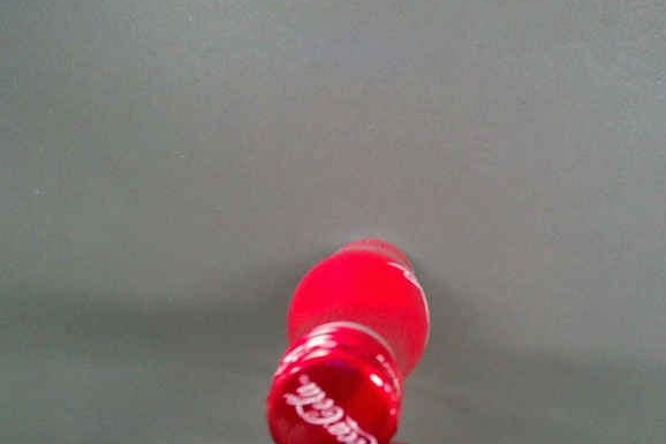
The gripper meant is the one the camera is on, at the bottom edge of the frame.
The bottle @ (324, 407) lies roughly 7.8 centimeters from the fingertips.
